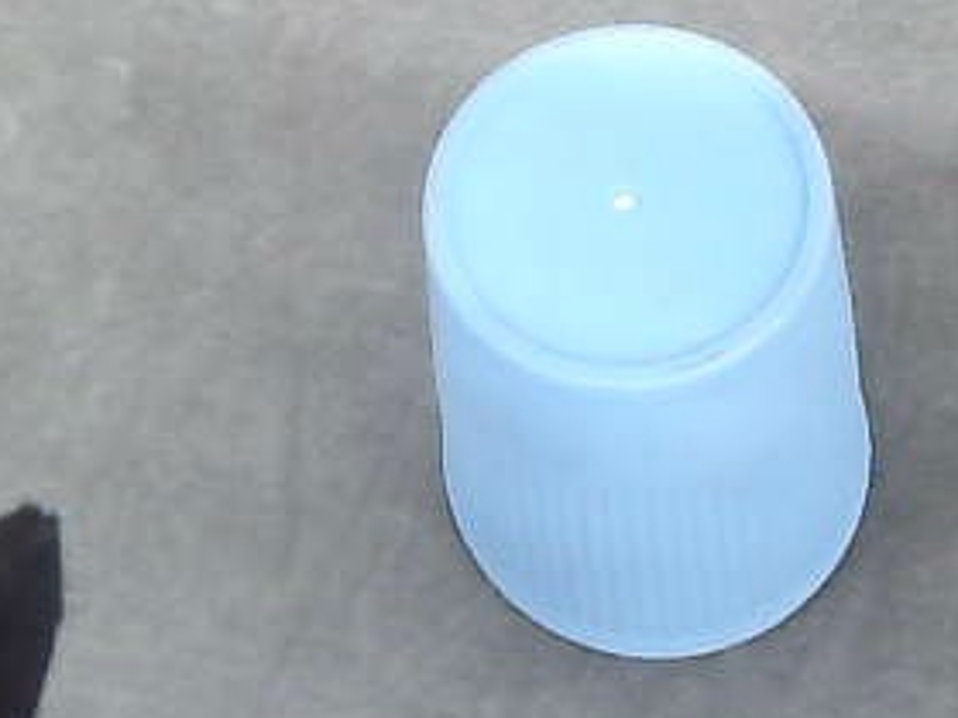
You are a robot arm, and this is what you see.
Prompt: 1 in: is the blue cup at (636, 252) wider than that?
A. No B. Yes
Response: B.

